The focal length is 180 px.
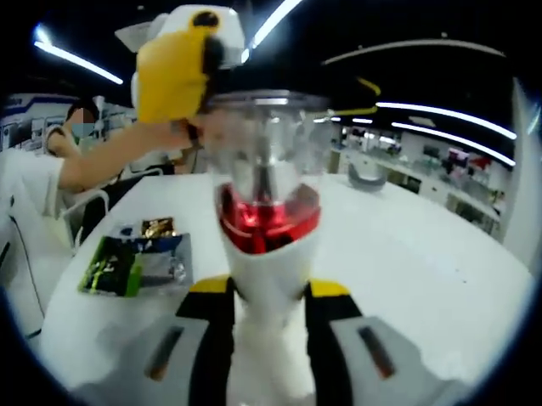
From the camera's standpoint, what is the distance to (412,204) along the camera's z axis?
0.537 m

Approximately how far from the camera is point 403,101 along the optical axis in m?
3.091

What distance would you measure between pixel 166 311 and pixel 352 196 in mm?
550

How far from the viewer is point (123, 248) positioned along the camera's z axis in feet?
0.582

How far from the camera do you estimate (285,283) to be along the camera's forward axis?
0.078 metres

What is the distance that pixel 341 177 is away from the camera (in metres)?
0.760

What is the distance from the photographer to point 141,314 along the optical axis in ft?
0.357

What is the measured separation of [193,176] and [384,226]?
58.1 centimetres

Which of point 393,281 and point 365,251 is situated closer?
point 393,281

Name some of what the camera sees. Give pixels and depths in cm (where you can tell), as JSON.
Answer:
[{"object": "white skincare bottle", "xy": [265, 288], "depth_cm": 7.8}, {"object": "white tabletop", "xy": [424, 271]}, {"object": "green packet", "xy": [136, 258], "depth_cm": 16.8}, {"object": "clear cap", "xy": [265, 139]}]

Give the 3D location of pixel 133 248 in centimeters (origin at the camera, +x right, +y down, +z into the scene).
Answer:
(-18.6, 6.3, 18.4)

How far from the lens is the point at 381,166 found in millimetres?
2142

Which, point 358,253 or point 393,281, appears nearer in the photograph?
point 393,281

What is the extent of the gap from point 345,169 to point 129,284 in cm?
294.1

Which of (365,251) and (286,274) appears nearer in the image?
(286,274)

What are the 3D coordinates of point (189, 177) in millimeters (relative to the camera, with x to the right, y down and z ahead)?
(-261, -80, 530)

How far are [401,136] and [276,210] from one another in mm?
5448

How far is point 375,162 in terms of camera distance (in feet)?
7.266
